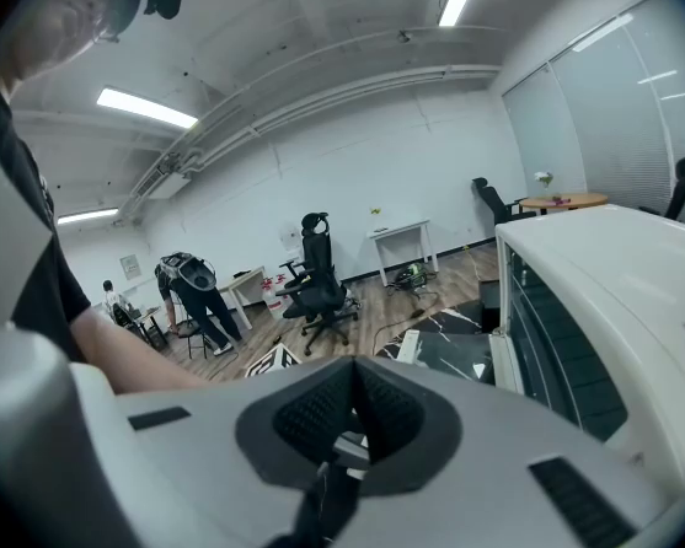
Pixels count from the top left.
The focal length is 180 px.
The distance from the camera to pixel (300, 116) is 2.08 m.
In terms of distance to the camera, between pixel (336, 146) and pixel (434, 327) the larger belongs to pixel (336, 146).
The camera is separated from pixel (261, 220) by 3.03 m.
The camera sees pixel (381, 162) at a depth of 2.49 m.
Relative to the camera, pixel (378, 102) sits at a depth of 2.18 m.
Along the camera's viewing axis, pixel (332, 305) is 1.58 m out.
